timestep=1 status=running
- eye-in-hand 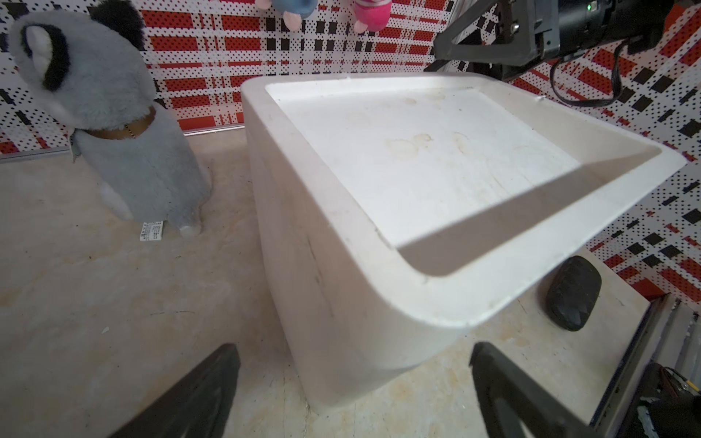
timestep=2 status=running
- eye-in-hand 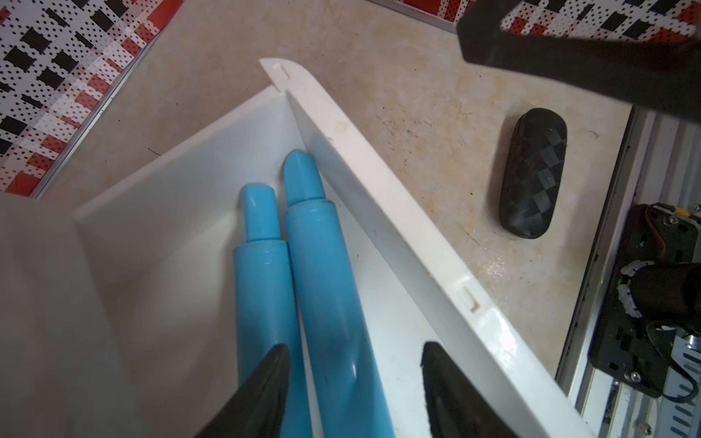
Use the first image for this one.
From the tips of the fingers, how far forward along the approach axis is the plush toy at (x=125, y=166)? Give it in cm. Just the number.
23.4
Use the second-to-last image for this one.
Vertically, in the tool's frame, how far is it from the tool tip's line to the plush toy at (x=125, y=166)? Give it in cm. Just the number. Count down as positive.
-0.3
